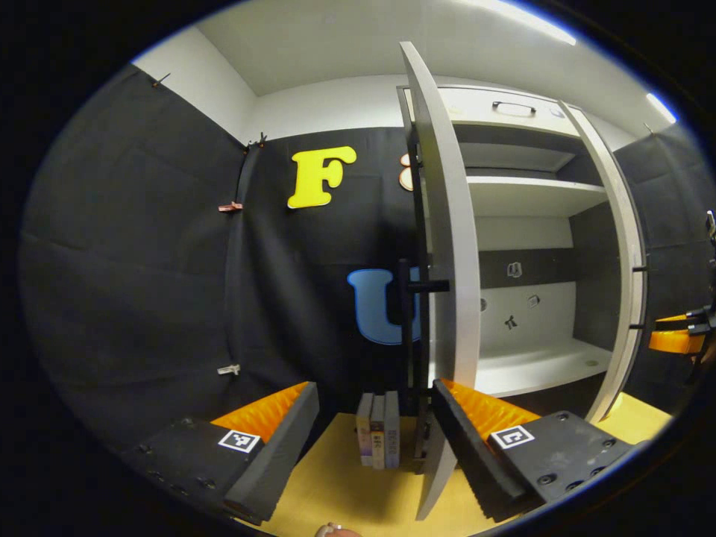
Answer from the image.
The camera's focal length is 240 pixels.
How far is it from pixel column 490, row 384 over to pixel column 326, row 141? Measure in cm. Use a full sentence. Pixel column 490, row 384 and pixel column 326, row 141 are 115.2 cm apart.
Where in the image can you see a cabinet? column 529, row 202
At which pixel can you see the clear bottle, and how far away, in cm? I can't tell, because I don't see any clear bottle.
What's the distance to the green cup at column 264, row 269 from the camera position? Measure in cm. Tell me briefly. I can't spot any green cup.
